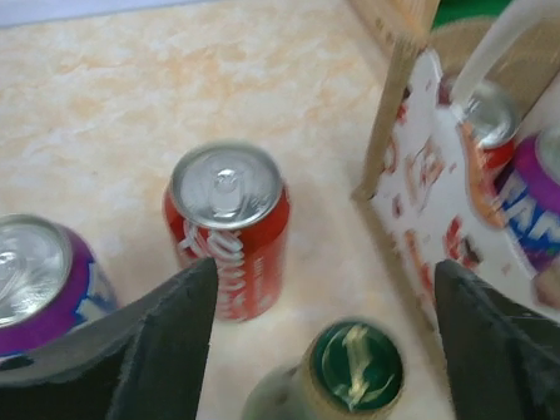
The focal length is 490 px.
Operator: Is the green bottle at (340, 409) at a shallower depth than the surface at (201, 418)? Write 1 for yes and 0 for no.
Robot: 1
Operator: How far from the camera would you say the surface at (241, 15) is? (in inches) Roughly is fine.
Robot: Around 20 in.
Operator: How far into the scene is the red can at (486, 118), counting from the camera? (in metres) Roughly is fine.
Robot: The red can at (486, 118) sits about 0.27 m away.
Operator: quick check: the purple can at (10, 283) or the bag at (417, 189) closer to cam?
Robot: That's the purple can.
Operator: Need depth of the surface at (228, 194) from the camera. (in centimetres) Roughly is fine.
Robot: It's about 24 cm away.
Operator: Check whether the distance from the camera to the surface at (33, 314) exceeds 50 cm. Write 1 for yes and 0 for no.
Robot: 0
